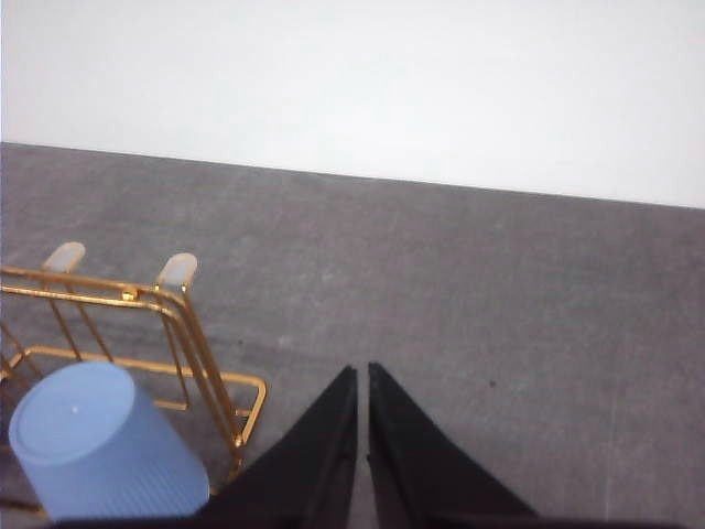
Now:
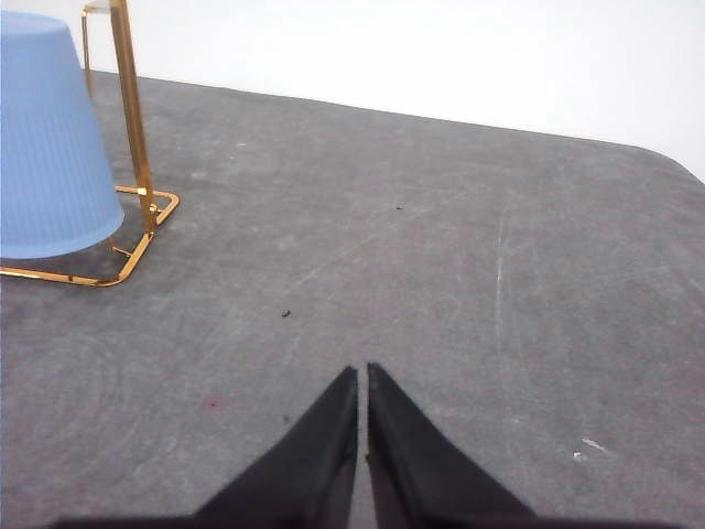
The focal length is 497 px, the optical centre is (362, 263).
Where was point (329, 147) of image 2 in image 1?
[418, 269]
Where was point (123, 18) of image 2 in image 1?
[193, 330]
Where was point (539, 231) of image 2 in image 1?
[659, 420]
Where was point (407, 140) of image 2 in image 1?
[505, 245]
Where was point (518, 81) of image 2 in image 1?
[643, 155]
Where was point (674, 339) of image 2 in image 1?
out of view
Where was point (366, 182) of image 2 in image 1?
[457, 335]
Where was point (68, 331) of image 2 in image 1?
out of view
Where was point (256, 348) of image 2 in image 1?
out of view
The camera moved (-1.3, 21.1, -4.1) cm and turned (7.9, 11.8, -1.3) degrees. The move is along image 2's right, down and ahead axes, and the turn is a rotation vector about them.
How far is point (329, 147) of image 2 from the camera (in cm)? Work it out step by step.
Same point in image 1: (418, 269)
Lens distortion: small
With the camera's turn undone = (418, 269) rotated by (-7.9, -11.8, 1.3) degrees = (314, 338)
Parallax in y = 338 - 147 = 191 px
Pixels from centre = 338 - 263 = 75 px
Depth = (focal length * move down - pixels from centre * move ahead) / parallax = (497 * 21.1 - 75 * (-4.1)) / 191 = (10486.7 - (-307.5)) / 191 = 10794.2 / 191 = 56.5 cm
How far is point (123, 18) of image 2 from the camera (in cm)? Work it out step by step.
Same point in image 1: (193, 330)
Lens distortion: small
With the camera's turn undone = (193, 330) rotated by (-7.9, -11.8, 1.3) degrees = (58, 407)
Parallax in y = 407 - 18 = 389 px
Pixels from centre = 407 - 263 = 144 px
Depth = (focal length * move down - pixels from centre * move ahead) / parallax = (497 * 21.1 - 144 * (-4.1)) / 389 = (10486.7 - (-590.4)) / 389 = 11077.1 / 389 = 28.5 cm
